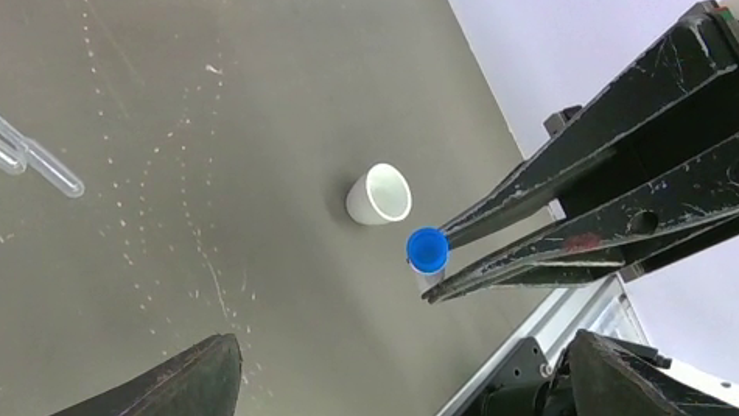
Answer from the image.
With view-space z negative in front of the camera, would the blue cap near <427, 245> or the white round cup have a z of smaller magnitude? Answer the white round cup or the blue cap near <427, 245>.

the blue cap

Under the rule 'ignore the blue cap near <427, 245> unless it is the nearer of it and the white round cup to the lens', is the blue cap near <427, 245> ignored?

no

